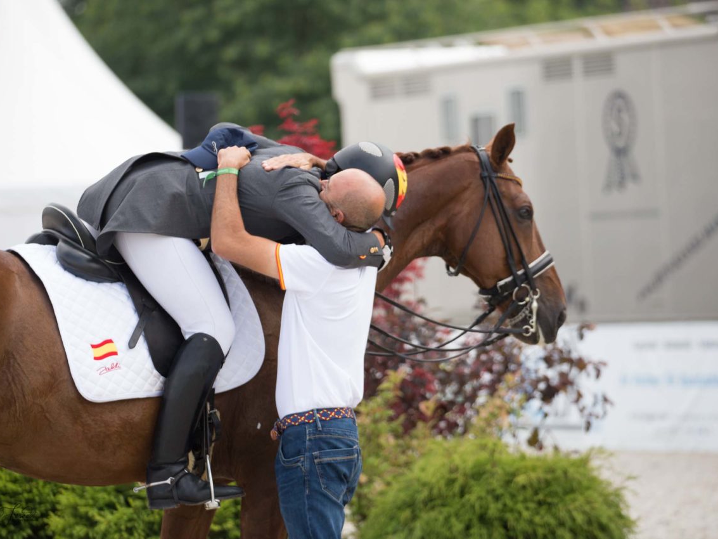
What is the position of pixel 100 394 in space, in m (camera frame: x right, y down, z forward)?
(-0.87, 0.42, 6.63)

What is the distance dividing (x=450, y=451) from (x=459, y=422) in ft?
5.65

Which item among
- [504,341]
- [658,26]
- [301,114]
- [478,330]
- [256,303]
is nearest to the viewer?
[256,303]

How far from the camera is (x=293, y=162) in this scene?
704cm

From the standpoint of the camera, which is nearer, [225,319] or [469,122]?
[225,319]

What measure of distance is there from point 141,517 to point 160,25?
4221cm

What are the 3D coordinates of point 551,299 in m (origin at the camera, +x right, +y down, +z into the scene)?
(0.86, 0.13, 8.84)

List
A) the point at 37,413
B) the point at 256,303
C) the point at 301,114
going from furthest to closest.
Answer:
1. the point at 301,114
2. the point at 256,303
3. the point at 37,413

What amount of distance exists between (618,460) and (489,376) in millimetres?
7224

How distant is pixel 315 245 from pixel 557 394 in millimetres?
5853

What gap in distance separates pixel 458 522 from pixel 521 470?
52cm

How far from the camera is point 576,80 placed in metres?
23.9

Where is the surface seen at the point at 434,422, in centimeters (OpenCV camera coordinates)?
(47, 94, 1218)

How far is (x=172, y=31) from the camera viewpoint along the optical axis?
50.3 meters

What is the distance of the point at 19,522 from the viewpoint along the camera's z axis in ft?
29.7

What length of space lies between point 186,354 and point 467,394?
5857 millimetres

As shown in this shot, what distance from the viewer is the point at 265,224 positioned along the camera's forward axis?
7.15 metres

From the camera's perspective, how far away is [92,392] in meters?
6.59

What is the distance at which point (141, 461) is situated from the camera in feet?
23.0

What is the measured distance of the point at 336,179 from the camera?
6.77 m

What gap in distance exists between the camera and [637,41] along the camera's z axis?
2277 centimetres

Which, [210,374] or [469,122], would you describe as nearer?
[210,374]

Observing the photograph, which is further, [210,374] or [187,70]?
[187,70]
